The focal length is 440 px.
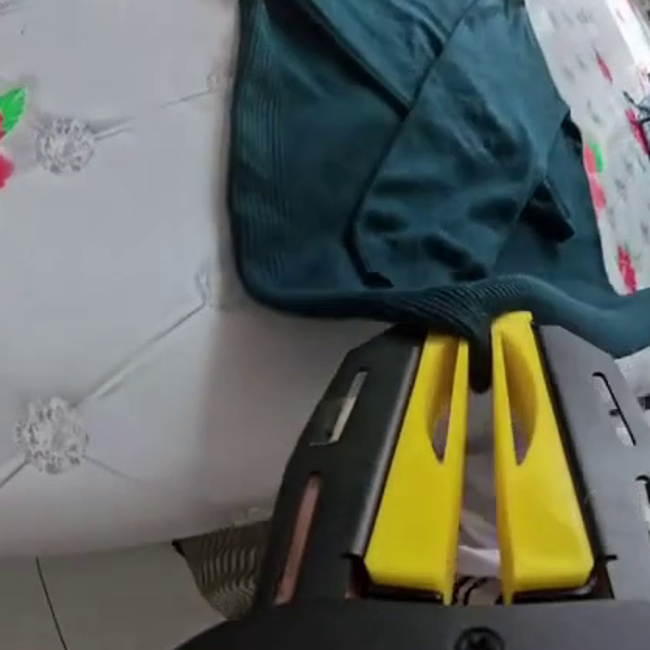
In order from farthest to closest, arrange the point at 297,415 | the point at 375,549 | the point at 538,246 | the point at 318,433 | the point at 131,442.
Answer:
the point at 538,246 > the point at 297,415 > the point at 131,442 > the point at 318,433 > the point at 375,549

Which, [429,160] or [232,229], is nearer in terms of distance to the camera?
[232,229]

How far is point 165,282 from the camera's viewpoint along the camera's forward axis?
0.695ft

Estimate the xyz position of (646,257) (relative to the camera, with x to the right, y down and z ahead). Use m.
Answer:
(0.514, -0.113, 0.570)

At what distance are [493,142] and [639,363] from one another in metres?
0.369

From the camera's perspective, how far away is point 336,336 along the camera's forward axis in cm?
25.3

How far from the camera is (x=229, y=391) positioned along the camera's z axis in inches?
8.51

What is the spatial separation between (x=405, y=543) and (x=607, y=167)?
68.6cm

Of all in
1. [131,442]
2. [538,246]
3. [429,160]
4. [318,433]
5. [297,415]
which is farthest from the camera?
[538,246]

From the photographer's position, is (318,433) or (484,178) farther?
(484,178)

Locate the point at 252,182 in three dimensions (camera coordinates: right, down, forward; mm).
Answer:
(-42, -75, 235)

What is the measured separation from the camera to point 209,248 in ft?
0.745

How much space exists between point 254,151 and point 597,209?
0.469m

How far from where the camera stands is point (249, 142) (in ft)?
0.784

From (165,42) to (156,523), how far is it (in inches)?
10.04

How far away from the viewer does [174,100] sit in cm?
23.1

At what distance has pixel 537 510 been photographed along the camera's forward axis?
6.3cm

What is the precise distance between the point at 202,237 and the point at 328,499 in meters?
0.180

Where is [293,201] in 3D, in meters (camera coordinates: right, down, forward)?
(-0.020, -0.069, 0.247)

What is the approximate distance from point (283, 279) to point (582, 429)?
18.3cm

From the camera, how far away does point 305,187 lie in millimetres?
255

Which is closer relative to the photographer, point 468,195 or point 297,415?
point 297,415

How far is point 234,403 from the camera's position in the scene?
0.709 feet
